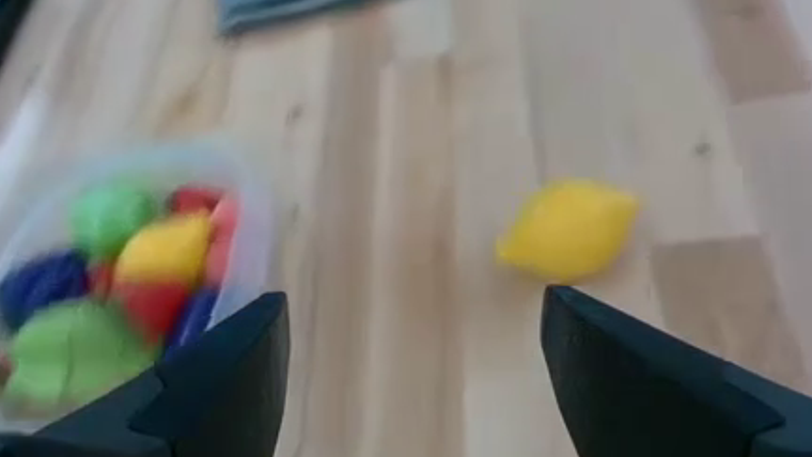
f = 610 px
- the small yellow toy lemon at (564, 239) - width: 4.6 centimeters
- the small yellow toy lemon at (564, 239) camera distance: 26.2 centimeters
